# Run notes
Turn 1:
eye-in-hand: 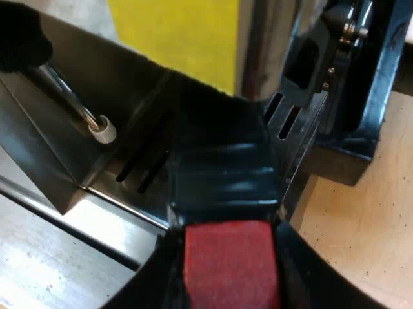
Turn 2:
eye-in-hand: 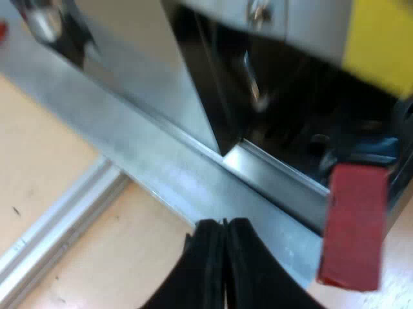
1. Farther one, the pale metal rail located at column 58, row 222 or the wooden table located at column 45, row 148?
the wooden table
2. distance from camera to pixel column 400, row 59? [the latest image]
12.2 cm
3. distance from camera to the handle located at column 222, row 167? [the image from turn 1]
9.2 cm
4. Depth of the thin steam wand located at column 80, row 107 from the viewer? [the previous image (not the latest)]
20.5 cm
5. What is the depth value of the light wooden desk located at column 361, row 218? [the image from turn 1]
30.0 cm
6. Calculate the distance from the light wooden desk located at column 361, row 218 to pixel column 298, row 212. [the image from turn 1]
7.4 cm
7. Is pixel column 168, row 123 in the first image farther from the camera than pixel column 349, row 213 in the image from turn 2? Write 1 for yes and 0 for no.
1
